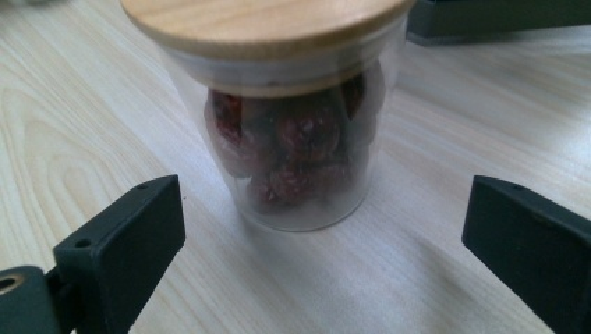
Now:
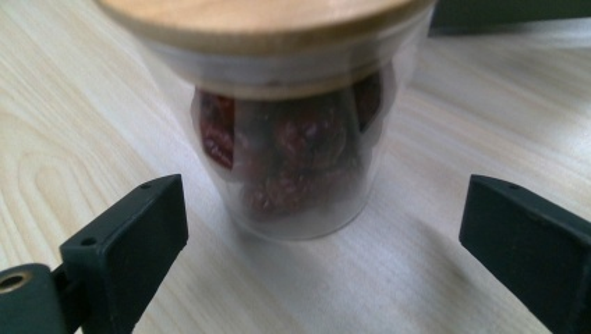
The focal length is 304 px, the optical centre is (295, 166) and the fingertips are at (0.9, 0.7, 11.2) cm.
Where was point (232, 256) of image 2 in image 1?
[240, 247]
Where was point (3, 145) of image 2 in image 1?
[34, 148]
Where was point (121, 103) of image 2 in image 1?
[140, 110]
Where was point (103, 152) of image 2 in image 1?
[124, 154]
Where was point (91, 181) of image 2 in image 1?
[113, 181]
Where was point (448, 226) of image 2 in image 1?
[441, 220]
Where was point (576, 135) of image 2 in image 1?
[565, 136]
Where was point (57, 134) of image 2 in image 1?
[83, 138]
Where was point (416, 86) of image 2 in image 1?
[412, 92]
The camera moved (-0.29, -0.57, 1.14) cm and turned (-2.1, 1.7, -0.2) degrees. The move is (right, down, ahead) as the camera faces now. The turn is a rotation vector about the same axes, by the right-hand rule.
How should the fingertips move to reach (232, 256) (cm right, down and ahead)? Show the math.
Same point in image 1: (240, 247)
Lens distortion: small
With the camera's turn undone = (240, 247) rotated by (2.1, -1.7, 0.2) degrees = (231, 235)
Disparity in y = 235 - 256 = -21 px
Pixels from centre = 235 - 166 = 69 px
Depth = (focal length · move down - pixels from centre · move ahead) / disparity = (304 · (-0.57) - 69 · 1.14) / (-21) = (-173.28 - 78.66) / (-21) = -251.94 / (-21) = 12.0 cm
Right of the camera = (x - centre x) · depth / focal length = (232 - 295) · 12.0 / 304 = -2.5 cm
Down from the camera = (y - centre y) · depth / focal length = (256 - 166) · 12.0 / 304 = 3.6 cm
Offset = (right, down, depth) - fingertips = (-2.5, 3.6, 12.0) - (0.9, 0.7, 11.2) = (-3.4, 2.9, 0.8) cm
Would the fingertips close on that exact spot? no
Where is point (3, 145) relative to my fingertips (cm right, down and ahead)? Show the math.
Same point in image 1: (34, 148)
Lens distortion: small
With the camera's turn undone = (34, 148) rotated by (2.1, -1.7, 0.2) degrees = (17, 135)
Disparity in x = 17 - 3 = 14 px
Pixels from centre = 17 - 295 = -278 px
Depth = (focal length · move right - pixels from centre · move ahead) / disparity = (304 · (-0.29) - (-278) · 1.14) / 14 = (-88.16 - (-316.92)) / 14 = 228.76 / 14 = 16.3 cm
Right of the camera ≈ -15.8 cm
Down from the camera ≈ -1.2 cm
Offset = (right, down, depth) - fingertips = (-15.8, -1.2, 16.3) - (0.9, 0.7, 11.2) = (-16.7, -1.9, 5.1) cm
Would the fingertips close on that exact spot? no
